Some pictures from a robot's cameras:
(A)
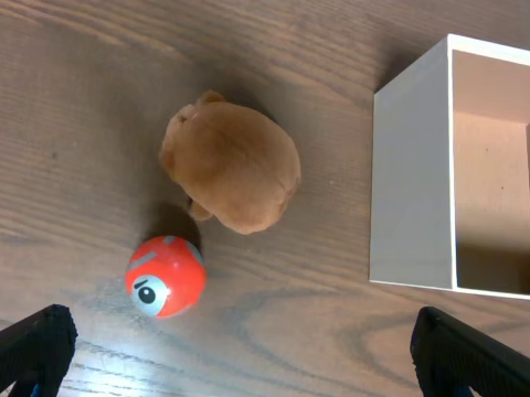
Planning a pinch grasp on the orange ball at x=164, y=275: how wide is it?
5.6 centimetres
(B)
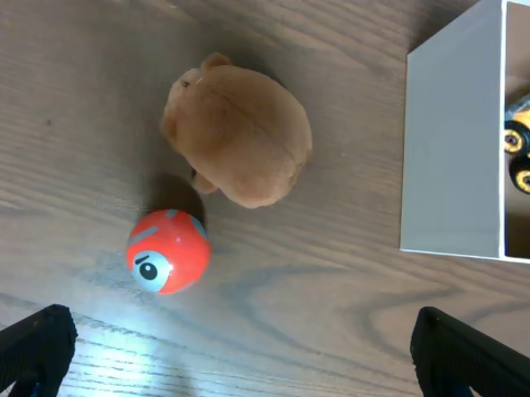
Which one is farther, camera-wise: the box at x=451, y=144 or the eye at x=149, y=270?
The box
